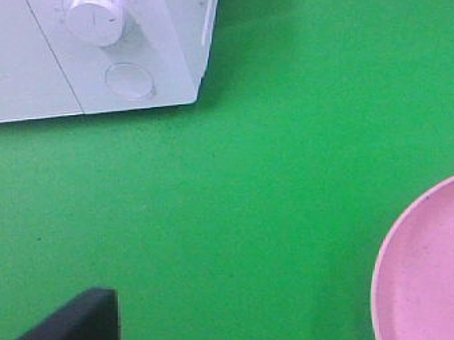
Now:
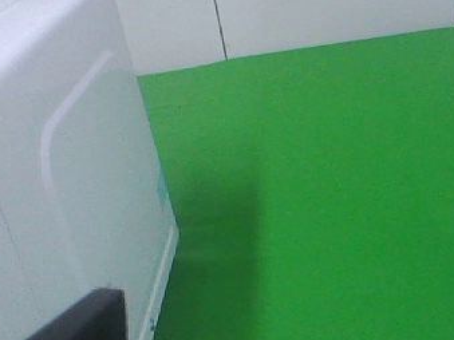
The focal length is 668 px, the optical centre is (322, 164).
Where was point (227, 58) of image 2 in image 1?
out of view
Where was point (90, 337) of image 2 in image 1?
on the gripper
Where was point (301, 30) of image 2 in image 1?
out of view
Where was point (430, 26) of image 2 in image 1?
out of view
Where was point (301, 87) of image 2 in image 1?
out of view
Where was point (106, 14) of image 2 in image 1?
out of view
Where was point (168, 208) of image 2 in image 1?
out of view
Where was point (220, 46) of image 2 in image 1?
out of view
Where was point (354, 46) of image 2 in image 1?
out of view
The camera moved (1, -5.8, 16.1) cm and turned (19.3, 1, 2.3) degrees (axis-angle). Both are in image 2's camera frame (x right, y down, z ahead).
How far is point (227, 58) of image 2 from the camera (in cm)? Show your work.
Match in image 1: out of view, so can't triangulate
Depth by eye ≈ 97.2 cm
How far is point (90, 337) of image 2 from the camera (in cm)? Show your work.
Match in image 1: it moves with the camera, so can't triangulate
Depth by eye ≈ 10.1 cm
